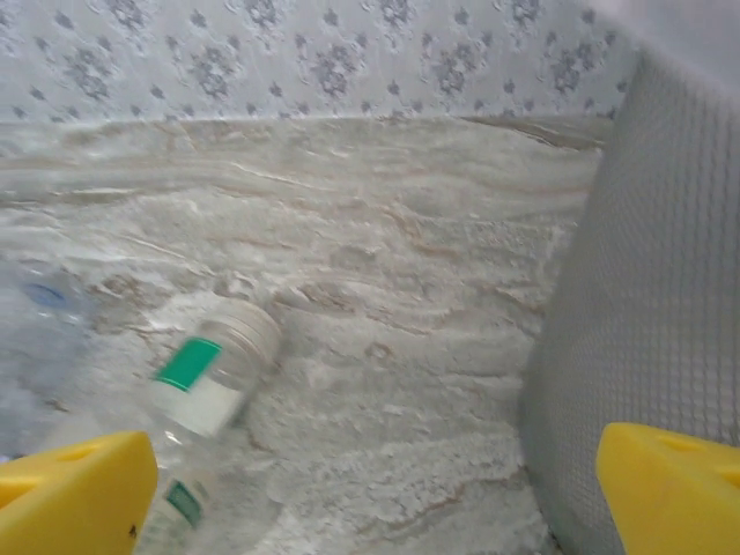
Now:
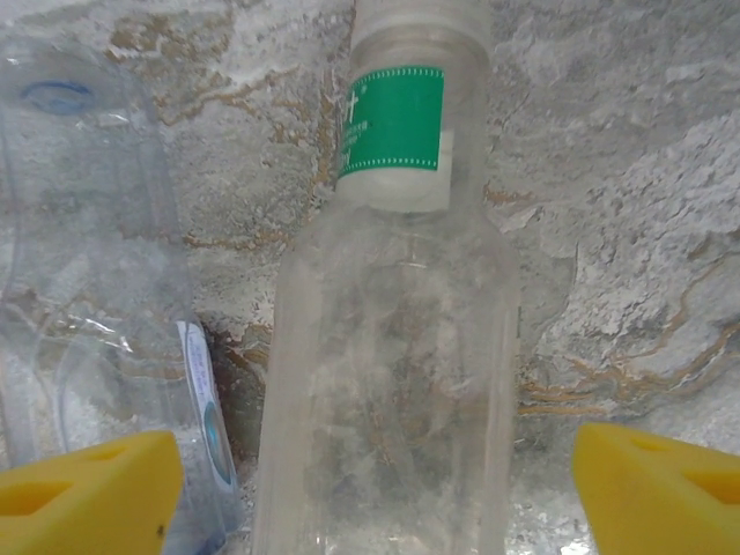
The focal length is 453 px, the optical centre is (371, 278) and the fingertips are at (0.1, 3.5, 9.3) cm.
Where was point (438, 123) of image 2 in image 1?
[201, 370]
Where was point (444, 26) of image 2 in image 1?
[237, 329]
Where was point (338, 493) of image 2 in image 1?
out of view
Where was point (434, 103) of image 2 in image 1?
[205, 359]
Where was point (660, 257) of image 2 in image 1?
[338, 524]
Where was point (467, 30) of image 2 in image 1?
[252, 336]
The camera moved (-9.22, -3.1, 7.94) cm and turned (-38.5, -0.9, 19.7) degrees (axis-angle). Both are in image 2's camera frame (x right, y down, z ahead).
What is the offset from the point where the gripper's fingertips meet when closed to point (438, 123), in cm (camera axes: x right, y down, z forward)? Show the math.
Match in image 1: (201, 370)
Lens distortion: small
With the camera's turn undone = (201, 370) rotated by (38.5, 0.9, -19.7) degrees = (188, 112)
Parallax in x = 188 − 438 = -250 px
Pixels from centre = 188 − 371 = -183 px
Depth = (focal length × move right − pixels from centre × move ahead) ÷ parallax = (453 × (-9.22) − (-183) × 7.94) ÷ (-250) = (-4176.66 − (-1453.02)) ÷ (-250) = -2723.64 ÷ (-250) = 10.9 cm
Right of the camera = (x − centre x) × depth ÷ focal length = (438 − 371) × 10.9 ÷ 453 = 1.6 cm
Down from the camera = (y − centre y) × depth ÷ focal length = (123 − 278) × 10.9 ÷ 453 = -3.7 cm
From the fingertips = (right, down, depth) − fingertips = (1.6, -3.7, 10.9) − (0.1, 3.5, 9.3) = (1.5, -7.2, 1.6) cm
Would closing now pinch that exact spot? no
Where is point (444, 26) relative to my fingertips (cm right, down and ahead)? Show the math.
Match in image 1: (237, 329)
Lens distortion: small
With the camera's turn undone = (237, 329) rotated by (38.5, 0.9, -19.7) degrees = (198, 54)
Parallax in x = 198 − 444 = -246 px
Pixels from centre = 198 − 371 = -173 px
Depth = (focal length × move right − pixels from centre × move ahead) ÷ parallax = (453 × (-9.22) − (-173) × 7.94) ÷ (-246) = (-4176.66 − (-1373.62)) ÷ (-246) = -2803.04 ÷ (-246) = 11.4 cm
Right of the camera = (x − centre x) × depth ÷ focal length = (444 − 371) × 11.4 ÷ 453 = 1.8 cm
Down from the camera = (y − centre y) × depth ÷ focal length = (26 − 278) × 11.4 ÷ 453 = -6.3 cm
From the fingertips = (right, down, depth) − fingertips = (1.8, -6.3, 11.4) − (0.1, 3.5, 9.3) = (1.7, -9.8, 2.1) cm
Would closing now pinch that exact spot? no
